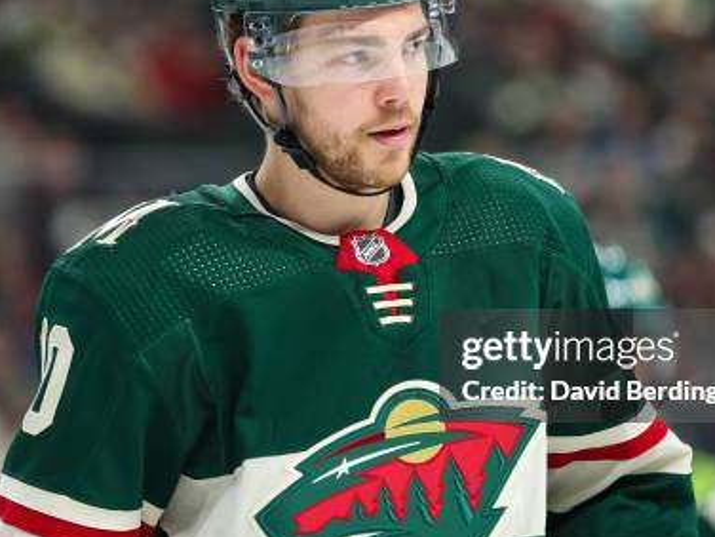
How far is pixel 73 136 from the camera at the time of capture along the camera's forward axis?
12305mm

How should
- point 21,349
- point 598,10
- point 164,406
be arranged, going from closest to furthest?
point 164,406
point 21,349
point 598,10

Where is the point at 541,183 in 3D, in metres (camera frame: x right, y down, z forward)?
(0.19, -0.09, 4.28)

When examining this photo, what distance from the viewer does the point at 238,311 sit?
3.86 meters

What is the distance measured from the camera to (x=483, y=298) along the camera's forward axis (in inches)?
159

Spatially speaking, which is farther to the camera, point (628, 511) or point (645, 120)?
point (645, 120)

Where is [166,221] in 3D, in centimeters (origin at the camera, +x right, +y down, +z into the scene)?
(-18, -4, 397)

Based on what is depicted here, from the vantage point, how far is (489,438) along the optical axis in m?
4.01

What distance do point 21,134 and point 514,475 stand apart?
817cm

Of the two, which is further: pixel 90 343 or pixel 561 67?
pixel 561 67

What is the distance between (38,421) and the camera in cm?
384

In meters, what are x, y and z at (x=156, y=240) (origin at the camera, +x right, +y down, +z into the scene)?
(-0.19, -0.03, 3.93)

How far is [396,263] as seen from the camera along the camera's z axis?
400 cm

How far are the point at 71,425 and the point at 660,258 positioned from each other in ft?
23.0

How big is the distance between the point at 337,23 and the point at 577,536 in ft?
2.20

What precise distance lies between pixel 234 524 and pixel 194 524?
0.27ft

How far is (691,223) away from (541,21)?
133 inches

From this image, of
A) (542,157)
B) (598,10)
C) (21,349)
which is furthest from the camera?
(598,10)

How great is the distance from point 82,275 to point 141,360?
0.13m

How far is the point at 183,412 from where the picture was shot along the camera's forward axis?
3.83 meters

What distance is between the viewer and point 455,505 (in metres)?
3.95

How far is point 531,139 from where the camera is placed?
42.0 feet

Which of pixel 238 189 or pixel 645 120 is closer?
pixel 238 189
